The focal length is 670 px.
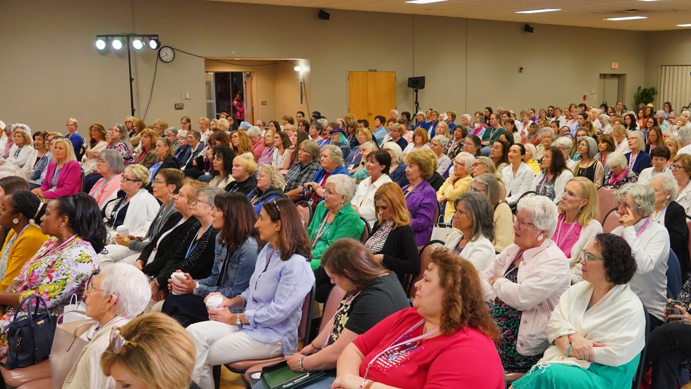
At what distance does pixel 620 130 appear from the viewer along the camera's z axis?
8891 mm

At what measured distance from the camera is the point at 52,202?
12.2ft

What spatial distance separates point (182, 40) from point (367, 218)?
385 inches

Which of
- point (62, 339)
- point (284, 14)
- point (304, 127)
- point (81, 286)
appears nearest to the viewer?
point (62, 339)

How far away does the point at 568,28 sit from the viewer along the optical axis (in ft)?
65.9

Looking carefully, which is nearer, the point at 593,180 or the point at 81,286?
the point at 81,286

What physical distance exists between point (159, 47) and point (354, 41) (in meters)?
4.75

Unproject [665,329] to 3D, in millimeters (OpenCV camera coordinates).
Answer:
(1526, 645, 3069)

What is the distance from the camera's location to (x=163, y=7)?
544 inches

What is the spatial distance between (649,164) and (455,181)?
3142mm

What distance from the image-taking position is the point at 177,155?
9.74 meters

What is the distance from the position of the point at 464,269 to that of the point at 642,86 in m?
23.0

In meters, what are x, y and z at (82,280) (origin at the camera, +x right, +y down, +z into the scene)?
(-1.36, 0.45, 3.57)

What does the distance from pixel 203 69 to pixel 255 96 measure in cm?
289

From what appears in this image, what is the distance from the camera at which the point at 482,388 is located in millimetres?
1971

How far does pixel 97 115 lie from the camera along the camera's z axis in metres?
13.7

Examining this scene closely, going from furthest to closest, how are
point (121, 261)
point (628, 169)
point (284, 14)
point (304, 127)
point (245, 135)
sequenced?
point (284, 14) > point (304, 127) > point (245, 135) > point (628, 169) > point (121, 261)

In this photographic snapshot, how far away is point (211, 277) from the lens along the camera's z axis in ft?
12.7

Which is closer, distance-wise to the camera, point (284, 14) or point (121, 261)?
point (121, 261)

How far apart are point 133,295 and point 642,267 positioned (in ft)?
8.13

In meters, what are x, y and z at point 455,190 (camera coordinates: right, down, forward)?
(0.95, -0.03, 5.66)

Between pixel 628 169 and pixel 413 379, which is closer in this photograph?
pixel 413 379

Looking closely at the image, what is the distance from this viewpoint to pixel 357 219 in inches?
178
